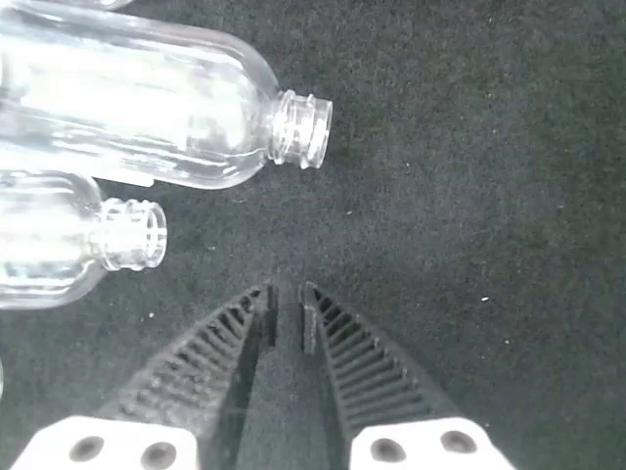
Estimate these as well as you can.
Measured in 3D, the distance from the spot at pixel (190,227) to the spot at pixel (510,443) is 12.7 centimeters.
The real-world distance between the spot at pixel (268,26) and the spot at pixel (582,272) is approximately 13.3 centimeters.
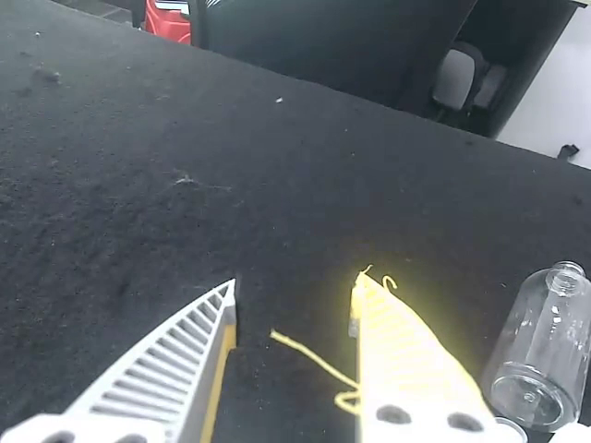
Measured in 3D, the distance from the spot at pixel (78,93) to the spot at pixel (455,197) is 32.3 centimeters.
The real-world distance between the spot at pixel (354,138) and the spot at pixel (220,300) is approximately 28.5 centimeters.
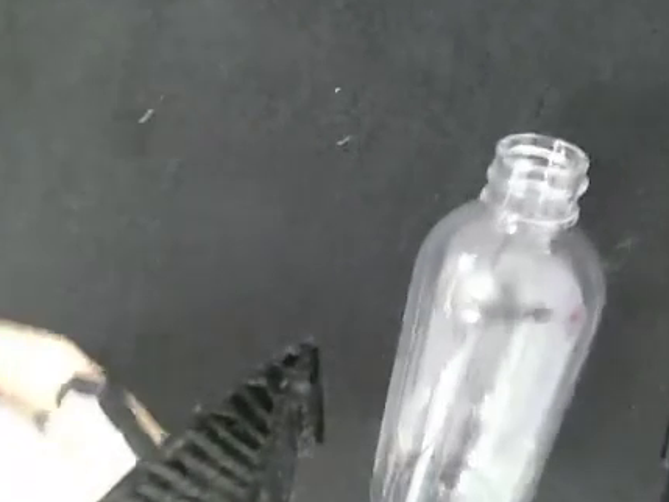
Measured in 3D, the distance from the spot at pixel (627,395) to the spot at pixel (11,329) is 18.2 centimeters.
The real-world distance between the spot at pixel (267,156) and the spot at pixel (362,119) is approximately 2.6 centimeters.
